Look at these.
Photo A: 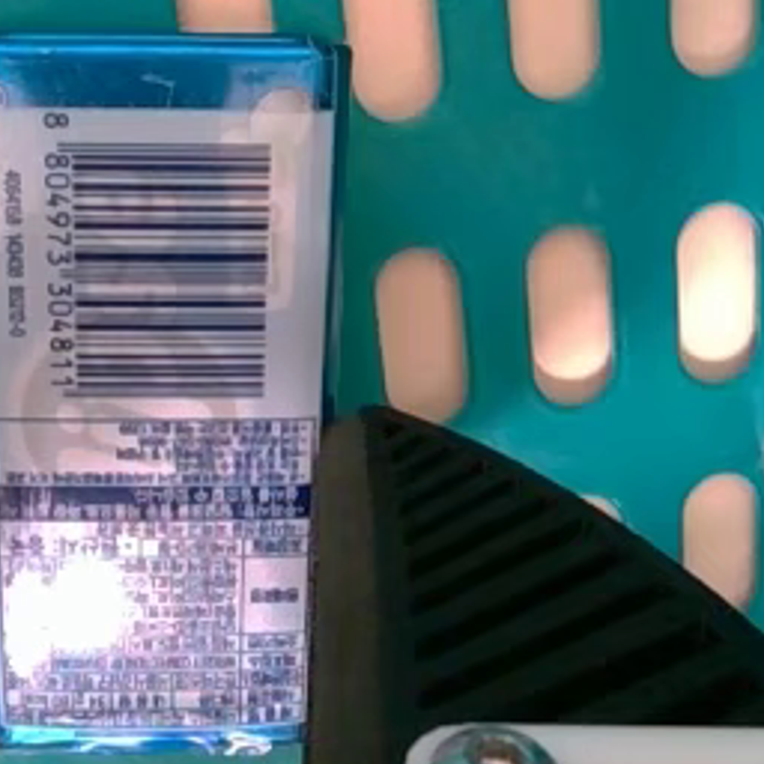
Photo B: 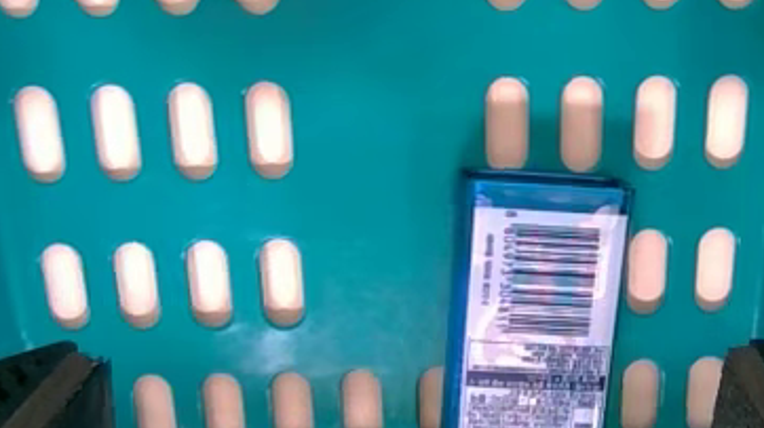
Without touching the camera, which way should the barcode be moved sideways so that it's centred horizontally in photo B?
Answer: left
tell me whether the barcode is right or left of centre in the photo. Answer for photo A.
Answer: left
